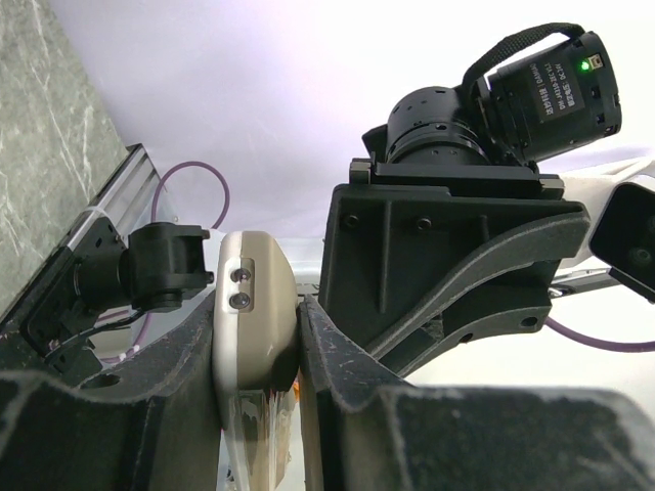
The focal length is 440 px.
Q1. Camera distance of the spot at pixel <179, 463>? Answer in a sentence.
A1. The z-distance from the camera to the spot at pixel <179, 463> is 2.8 inches.

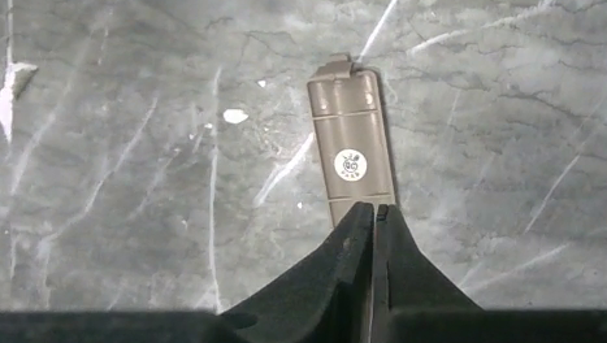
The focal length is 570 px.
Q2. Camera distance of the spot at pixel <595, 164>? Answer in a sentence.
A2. The z-distance from the camera to the spot at pixel <595, 164> is 6.6 inches.

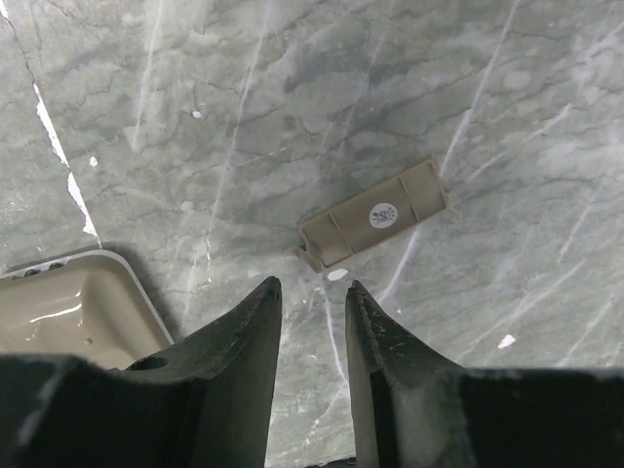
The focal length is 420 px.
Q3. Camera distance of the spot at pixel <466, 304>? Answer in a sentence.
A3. The z-distance from the camera to the spot at pixel <466, 304> is 7.7 inches.

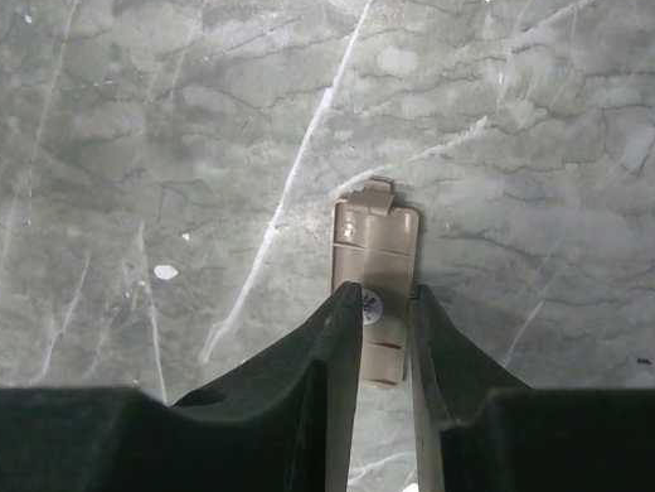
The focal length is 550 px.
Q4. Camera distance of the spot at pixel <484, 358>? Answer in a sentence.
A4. The z-distance from the camera to the spot at pixel <484, 358> is 3.5 inches.

